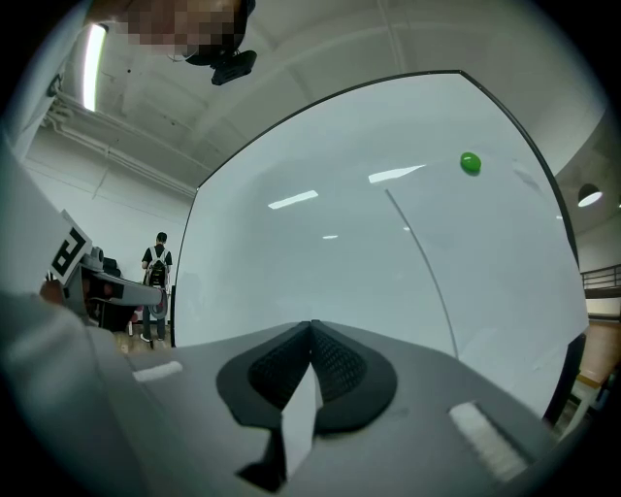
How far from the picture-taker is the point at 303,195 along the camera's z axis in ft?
0.817

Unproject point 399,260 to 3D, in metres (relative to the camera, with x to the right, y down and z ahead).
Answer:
(0.100, 0.016, 0.152)

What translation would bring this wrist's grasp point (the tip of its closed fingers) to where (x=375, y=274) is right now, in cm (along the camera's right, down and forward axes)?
(8.3, -2.1, 5.6)

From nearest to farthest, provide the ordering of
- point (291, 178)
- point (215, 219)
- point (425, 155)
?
point (425, 155), point (291, 178), point (215, 219)

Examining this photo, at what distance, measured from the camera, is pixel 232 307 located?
0.284 m

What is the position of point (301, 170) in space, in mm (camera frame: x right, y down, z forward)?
(-19, -150, 269)

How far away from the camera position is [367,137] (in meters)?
0.211

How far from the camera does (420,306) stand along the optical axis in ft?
0.423

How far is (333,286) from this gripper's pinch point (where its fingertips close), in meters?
0.086

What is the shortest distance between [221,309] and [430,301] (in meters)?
0.395

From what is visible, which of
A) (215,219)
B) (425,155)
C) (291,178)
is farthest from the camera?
(215,219)

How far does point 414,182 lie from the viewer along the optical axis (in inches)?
6.27

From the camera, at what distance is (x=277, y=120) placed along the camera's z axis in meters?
2.095

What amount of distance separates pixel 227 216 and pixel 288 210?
234 mm

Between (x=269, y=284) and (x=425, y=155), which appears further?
(x=269, y=284)

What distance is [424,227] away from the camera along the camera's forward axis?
0.144 m

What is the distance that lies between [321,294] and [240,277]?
7.52 inches

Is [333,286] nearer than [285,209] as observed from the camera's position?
Yes

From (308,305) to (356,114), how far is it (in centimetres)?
37.2

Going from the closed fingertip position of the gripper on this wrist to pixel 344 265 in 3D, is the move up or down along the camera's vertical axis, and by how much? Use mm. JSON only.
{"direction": "up", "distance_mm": 29}

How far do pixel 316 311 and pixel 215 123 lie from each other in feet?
11.250

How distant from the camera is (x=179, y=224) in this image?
2.596 metres

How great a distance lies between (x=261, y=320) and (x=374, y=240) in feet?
0.728

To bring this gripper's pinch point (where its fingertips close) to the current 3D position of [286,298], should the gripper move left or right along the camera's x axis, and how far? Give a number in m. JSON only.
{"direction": "left", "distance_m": 0.030}

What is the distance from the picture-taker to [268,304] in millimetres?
233

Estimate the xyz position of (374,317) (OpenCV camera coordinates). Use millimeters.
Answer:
(72, 81, 151)

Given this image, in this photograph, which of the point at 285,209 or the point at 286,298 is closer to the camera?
the point at 286,298
